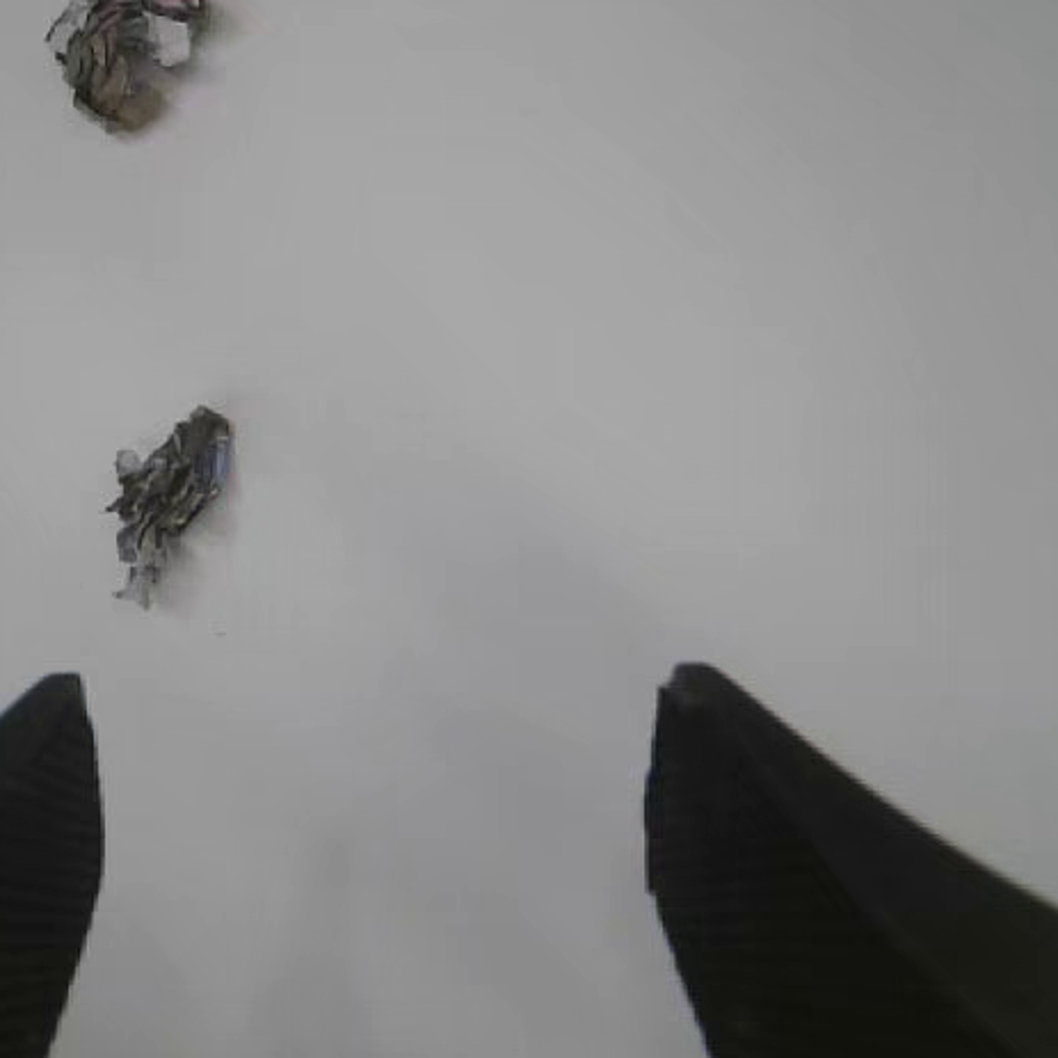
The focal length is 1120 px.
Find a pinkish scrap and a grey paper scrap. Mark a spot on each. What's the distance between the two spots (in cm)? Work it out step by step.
Pinkish scrap: pixel (124, 39), depth ≈ 31.4 cm
Grey paper scrap: pixel (167, 490), depth ≈ 29.8 cm
Difference across the image ≈ 12.6 cm
Depth difference = 31.4 - 29.8 = 1.6 cm
Straight-line distance = √(difference across the image² + depth difference²) = √(12.6² + 1.6²) = 12.7 cm
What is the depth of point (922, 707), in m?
0.281
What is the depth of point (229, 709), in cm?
30.2
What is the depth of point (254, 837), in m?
0.297
